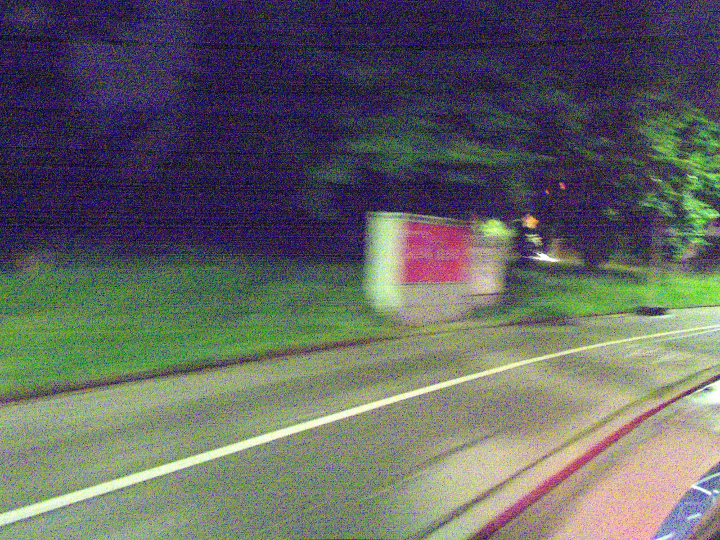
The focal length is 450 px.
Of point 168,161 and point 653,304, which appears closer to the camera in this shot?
point 653,304

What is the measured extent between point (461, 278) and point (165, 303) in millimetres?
5412

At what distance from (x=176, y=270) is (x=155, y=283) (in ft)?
4.44

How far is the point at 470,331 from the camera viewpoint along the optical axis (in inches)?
312

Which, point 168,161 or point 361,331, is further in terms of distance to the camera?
point 168,161

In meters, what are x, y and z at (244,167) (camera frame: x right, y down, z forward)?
(-4.06, -3.46, 15.45)

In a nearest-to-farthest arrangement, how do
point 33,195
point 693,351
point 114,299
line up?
point 114,299 < point 693,351 < point 33,195

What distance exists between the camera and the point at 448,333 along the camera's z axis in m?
7.62

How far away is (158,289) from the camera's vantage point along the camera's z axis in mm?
6148

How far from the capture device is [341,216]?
80.9 ft

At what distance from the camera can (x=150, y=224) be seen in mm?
14597

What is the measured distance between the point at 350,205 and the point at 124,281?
1813 centimetres

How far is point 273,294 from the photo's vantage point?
22.8 ft

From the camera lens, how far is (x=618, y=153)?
49.7 feet

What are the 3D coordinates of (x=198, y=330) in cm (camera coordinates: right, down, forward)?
(-202, 73, 552)

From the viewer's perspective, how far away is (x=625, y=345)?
7.28 m

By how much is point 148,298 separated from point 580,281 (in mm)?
12411

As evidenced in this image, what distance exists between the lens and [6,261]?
7.12m

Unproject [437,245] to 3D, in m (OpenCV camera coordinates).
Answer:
(1.44, -0.44, 8.34)

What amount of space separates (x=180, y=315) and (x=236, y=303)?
95 centimetres

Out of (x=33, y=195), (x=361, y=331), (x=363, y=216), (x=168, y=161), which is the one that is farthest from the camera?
(x=363, y=216)

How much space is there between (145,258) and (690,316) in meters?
12.5

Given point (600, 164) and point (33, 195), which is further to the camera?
point (600, 164)
